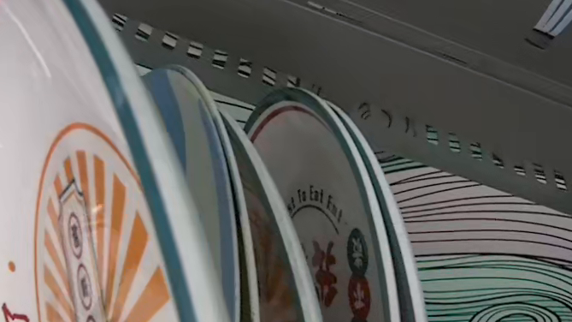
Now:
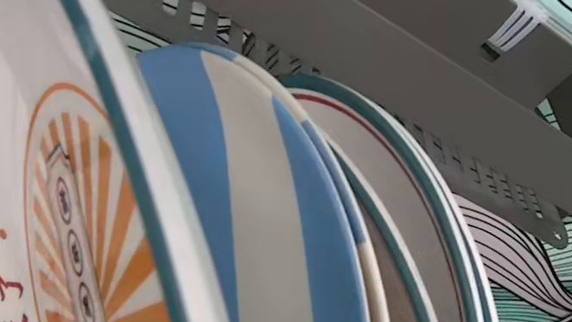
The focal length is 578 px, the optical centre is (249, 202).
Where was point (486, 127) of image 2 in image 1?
[505, 117]
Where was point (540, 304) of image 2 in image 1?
out of view
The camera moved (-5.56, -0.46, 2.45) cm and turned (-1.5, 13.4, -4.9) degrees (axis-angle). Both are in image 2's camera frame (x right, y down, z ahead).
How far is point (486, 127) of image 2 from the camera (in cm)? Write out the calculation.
Same point in image 1: (505, 117)
Lens distortion: small, but non-square pixels can throw off triangulation
Depth by eye ≈ 28.4 cm
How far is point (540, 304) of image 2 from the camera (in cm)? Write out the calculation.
Same point in image 1: out of view, so can't triangulate
Depth by eye ≈ 67.2 cm
